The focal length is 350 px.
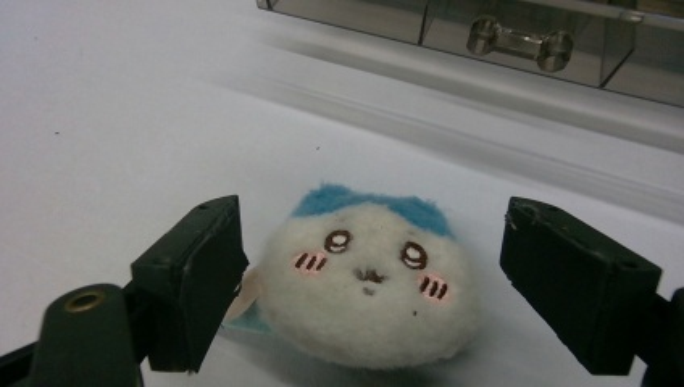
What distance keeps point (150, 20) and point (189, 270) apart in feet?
0.702

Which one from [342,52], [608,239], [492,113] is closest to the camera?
[608,239]

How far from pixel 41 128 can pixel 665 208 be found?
0.915 ft

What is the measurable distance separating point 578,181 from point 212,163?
0.158 m

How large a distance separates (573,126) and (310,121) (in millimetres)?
125

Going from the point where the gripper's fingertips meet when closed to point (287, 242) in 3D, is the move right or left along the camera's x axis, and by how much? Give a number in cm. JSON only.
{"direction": "left", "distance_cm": 2.4}

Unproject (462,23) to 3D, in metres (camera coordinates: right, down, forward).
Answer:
(0.046, -0.064, 0.132)

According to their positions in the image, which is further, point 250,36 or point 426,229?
point 250,36

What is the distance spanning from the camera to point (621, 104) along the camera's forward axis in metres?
0.173

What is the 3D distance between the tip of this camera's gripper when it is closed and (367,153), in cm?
5.1

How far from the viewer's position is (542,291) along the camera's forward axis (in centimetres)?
8.0

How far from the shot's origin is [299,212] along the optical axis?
114mm

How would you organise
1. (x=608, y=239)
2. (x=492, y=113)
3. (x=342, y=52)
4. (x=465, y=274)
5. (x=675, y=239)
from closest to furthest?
(x=608, y=239), (x=465, y=274), (x=675, y=239), (x=492, y=113), (x=342, y=52)

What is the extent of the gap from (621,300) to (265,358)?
9.6 centimetres

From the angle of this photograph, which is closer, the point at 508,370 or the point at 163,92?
the point at 508,370

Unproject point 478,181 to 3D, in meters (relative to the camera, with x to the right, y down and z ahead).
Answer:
(0.058, -0.005, 0.149)

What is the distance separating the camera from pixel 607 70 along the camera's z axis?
0.406ft

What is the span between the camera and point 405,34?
14.7cm

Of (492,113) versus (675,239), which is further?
(492,113)

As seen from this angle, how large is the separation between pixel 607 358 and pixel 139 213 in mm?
154

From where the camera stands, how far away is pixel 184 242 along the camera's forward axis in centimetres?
6.9

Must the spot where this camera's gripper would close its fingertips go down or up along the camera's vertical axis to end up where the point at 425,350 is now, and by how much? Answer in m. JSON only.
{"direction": "down", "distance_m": 0.034}

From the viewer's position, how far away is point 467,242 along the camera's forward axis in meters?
0.133

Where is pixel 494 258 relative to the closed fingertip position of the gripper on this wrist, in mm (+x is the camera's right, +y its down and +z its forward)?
(48, 18, 17)

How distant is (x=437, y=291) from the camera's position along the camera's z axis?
9.2cm

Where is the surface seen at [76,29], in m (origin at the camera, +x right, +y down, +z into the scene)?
(-0.160, -0.099, 0.210)

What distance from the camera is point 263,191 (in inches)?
5.77
